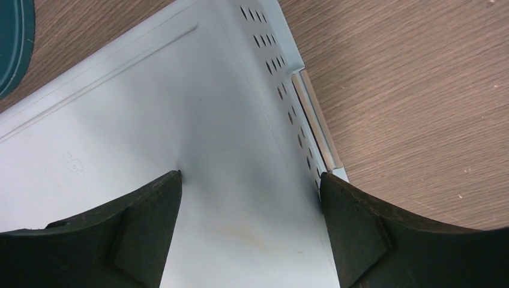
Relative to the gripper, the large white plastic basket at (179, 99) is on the left.
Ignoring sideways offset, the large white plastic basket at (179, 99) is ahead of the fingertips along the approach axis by 0.7 inches.
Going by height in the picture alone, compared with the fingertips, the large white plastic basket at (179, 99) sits higher.
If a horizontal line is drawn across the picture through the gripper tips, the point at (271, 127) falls above it.
